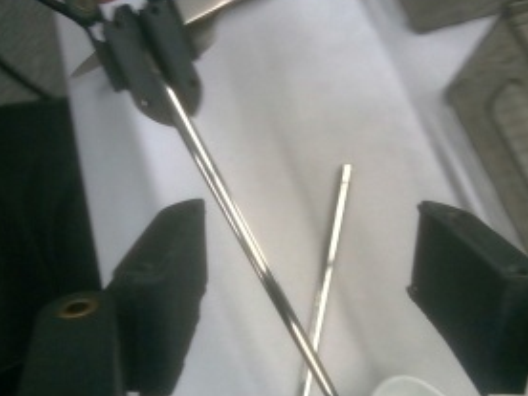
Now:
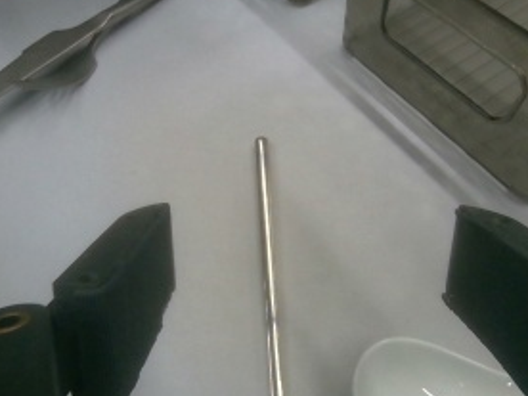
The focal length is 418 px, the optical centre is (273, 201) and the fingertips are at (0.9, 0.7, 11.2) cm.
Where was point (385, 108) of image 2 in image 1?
[462, 167]
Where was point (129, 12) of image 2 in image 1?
out of view
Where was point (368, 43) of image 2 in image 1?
[469, 106]
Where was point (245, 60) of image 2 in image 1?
[352, 77]
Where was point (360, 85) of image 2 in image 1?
[447, 136]
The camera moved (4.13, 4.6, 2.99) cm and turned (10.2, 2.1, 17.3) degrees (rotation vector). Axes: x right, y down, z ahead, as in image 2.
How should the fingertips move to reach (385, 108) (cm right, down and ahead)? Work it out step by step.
Same point in image 1: (462, 167)
Lens distortion: small
Corrected for the turn = (462, 167) rotated by (-10.2, -2.1, -17.3) degrees = (435, 189)
Parallax in y = 189 - 108 = 81 px
Pixels from centre = 189 - 201 = -12 px
Depth = (focal length * move down - pixels from centre * move ahead) / parallax = (418 * 4.6 - (-12) * 2.99) / 81 = (1922.8 - (-35.88)) / 81 = 1958.68 / 81 = 24.2 cm
Right of the camera = (x - centre x) * depth / focal length = (385 - 273) * 24.2 / 418 = 6.5 cm
Down from the camera = (y - centre y) * depth / focal length = (108 - 201) * 24.2 / 418 = -5.4 cm
From the fingertips = (right, down, depth) - fingertips = (6.5, -5.4, 24.2) - (0.9, 0.7, 11.2) = (5.6, -6.1, 13.0) cm
Between the fingers? no
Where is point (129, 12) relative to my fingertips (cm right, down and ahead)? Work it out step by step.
Same point in image 1: out of view, so can't triangulate
Estimated depth ~ 28.7 cm
Right of the camera ~ -10.0 cm
Down from the camera ~ -13.1 cm
From the fingertips = (right, down, depth) - fingertips = (-10.0, -13.1, 28.7) - (0.9, 0.7, 11.2) = (-10.9, -13.8, 17.5) cm
Between the fingers? no
